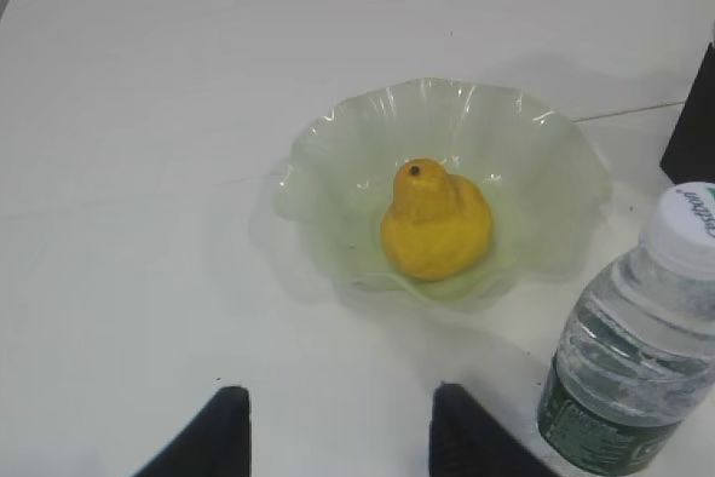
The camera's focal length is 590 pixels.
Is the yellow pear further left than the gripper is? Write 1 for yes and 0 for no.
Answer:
0
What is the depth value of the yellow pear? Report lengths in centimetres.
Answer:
36.8 centimetres.
